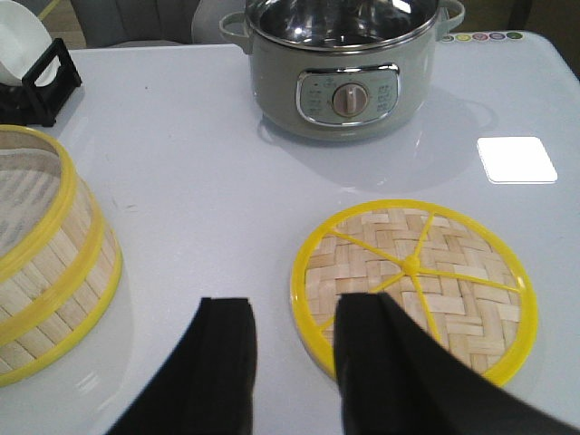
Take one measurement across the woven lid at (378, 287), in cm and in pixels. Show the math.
Real size ~ 21.8 cm
Edge pixels: (292, 283), (534, 296)
Size in pixels = sqrt((534 - 292)**2 + (296 - 283)**2) = 242 px
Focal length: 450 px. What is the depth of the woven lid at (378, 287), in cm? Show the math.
Depth = focal length * real size / size in pixels = 450 * 21.8 / 242 = 40.5 cm
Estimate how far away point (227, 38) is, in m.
0.565
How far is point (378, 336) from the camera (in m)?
0.097
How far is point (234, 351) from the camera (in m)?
0.089
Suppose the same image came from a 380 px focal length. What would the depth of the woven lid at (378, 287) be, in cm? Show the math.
Depth = focal length * real size / size in pixels = 380 * 21.8 / 242 = 34.2 cm
